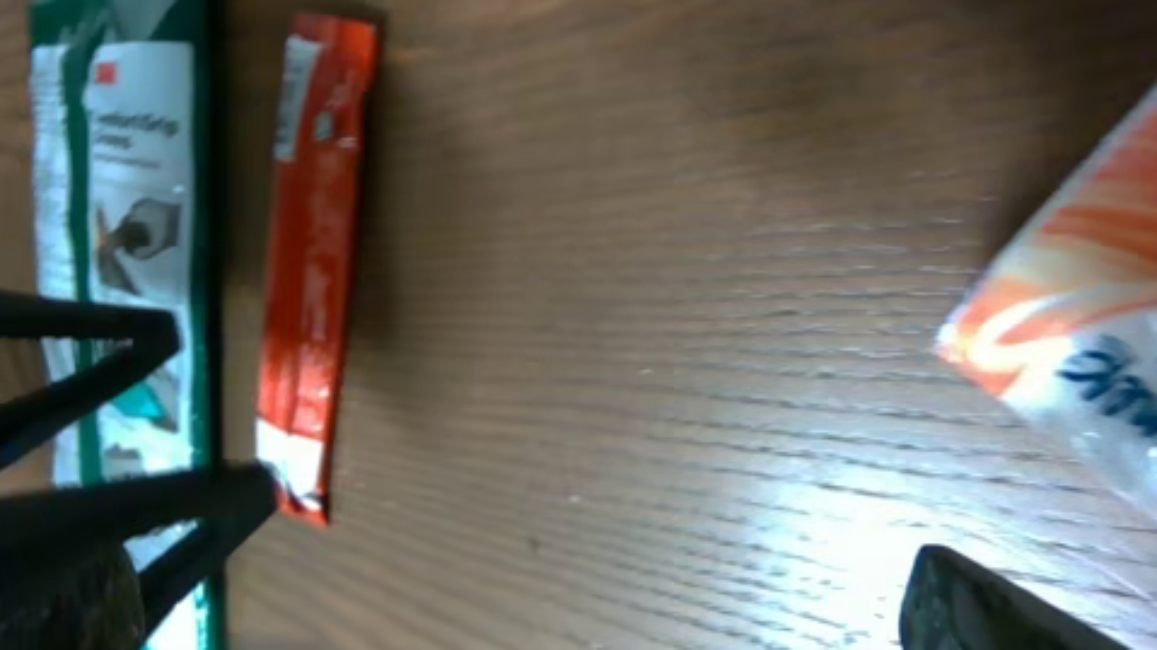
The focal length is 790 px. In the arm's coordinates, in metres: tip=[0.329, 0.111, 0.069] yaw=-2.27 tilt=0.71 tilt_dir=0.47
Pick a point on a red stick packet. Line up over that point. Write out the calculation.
Red stick packet: at (329, 51)
Spot straight below the gripper: (765, 452)
Offset right in the image ≈ -0.124 m
Offset up in the image ≈ 0.090 m
Image right, in the arm's axes = (cos(yaw), sin(yaw)) = (cos(-2.27), sin(-2.27)) = (-0.644, -0.765)
Image up, in the arm's axes = (-sin(yaw), cos(yaw)) = (0.765, -0.644)
Move = offset right × image right + offset up × image up = -0.124 × (-0.644, -0.765) + 0.090 × (0.765, -0.644) = (0.149, 0.037) m
New position = tip + move = (0.329, 0.111) + (0.149, 0.037) = (0.478, 0.148) m
Length of the move = √(0.149² + 0.037²) = 0.154 m
Already lined up (within 0.02 m)? 0.154 ≥ 0.02, so no
